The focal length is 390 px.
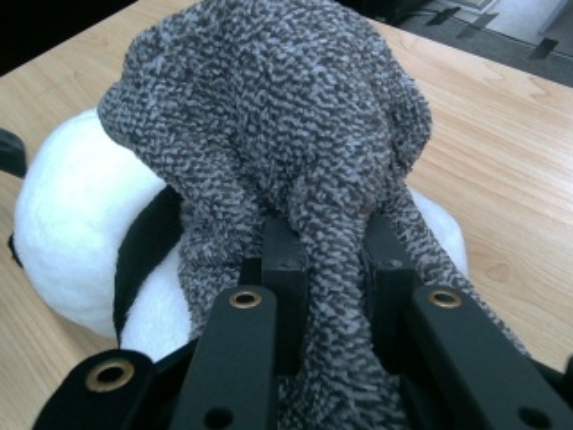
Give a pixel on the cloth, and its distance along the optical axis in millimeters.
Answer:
(287, 135), 86 millimeters

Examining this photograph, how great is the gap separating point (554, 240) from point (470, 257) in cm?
5.4

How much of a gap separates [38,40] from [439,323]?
828 mm

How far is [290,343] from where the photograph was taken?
0.252ft

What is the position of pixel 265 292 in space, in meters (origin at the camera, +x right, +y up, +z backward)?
(-0.004, -0.014, -0.072)

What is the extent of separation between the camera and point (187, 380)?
5.3cm

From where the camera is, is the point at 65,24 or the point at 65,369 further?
the point at 65,24

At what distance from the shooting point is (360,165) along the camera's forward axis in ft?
0.277

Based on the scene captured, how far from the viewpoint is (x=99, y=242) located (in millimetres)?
160

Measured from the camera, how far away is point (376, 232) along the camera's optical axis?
0.290ft

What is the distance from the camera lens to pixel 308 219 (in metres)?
0.085

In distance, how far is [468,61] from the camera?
0.348 m

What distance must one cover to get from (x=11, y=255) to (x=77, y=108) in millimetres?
163

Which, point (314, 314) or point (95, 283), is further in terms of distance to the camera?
point (95, 283)

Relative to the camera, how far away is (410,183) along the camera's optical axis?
0.279 m

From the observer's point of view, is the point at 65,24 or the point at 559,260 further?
the point at 65,24

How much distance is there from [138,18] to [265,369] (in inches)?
20.17

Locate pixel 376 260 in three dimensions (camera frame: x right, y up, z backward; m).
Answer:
(0.018, -0.009, -0.077)
